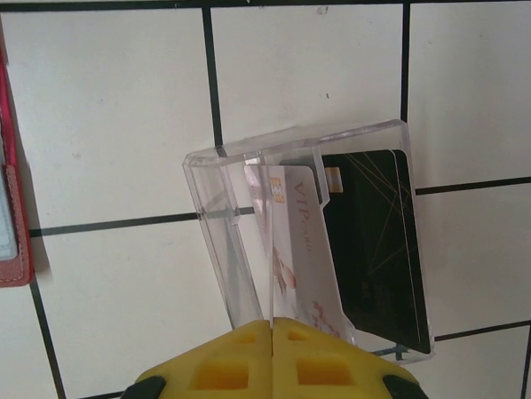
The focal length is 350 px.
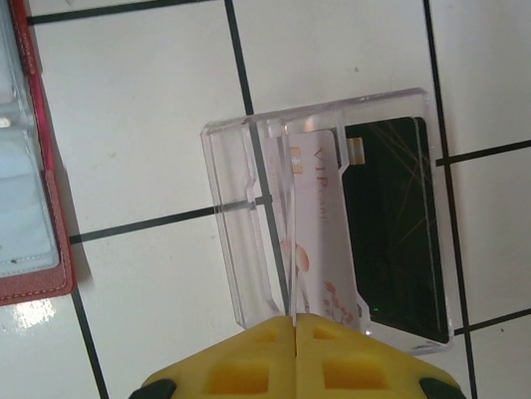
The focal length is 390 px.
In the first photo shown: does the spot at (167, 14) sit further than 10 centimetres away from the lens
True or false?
True

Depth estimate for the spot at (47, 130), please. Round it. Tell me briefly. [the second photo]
Depth: 18 centimetres.

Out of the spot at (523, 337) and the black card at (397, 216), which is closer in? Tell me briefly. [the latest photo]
The black card at (397, 216) is closest.

